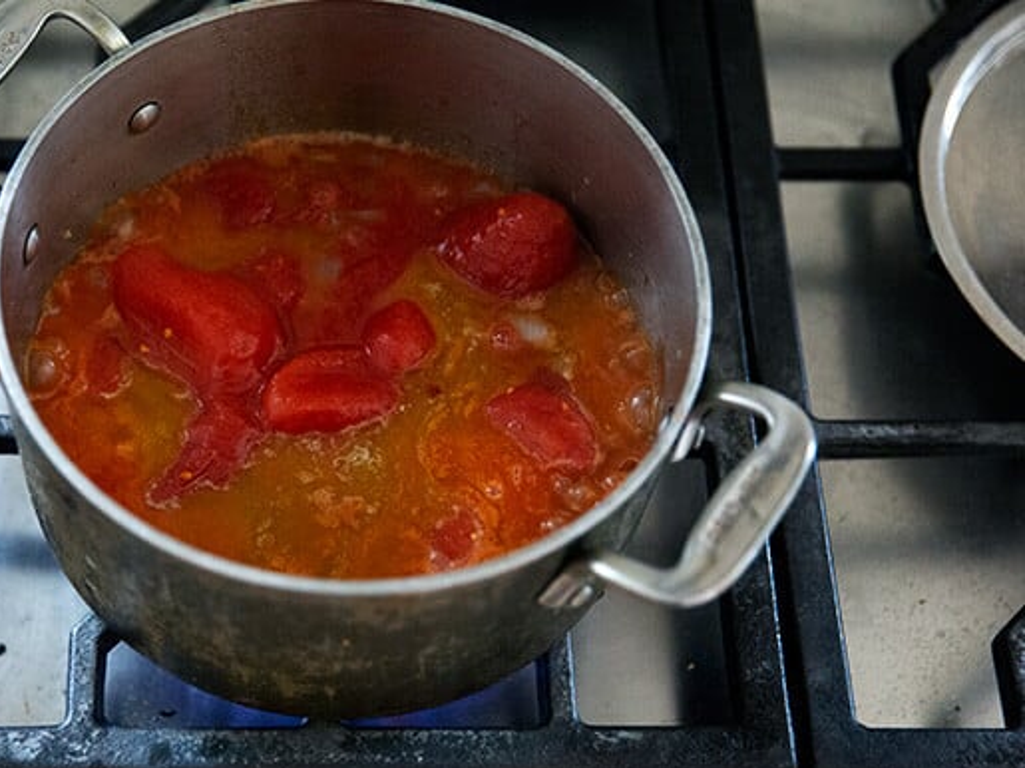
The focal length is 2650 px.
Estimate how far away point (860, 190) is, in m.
1.009
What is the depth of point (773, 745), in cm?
86.2
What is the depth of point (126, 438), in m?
0.862
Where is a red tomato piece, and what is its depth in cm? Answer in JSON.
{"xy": [196, 321], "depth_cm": 87.1}
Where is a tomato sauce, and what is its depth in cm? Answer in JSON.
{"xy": [345, 361], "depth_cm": 87.6}
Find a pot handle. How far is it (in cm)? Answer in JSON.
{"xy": [717, 518], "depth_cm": 76.2}
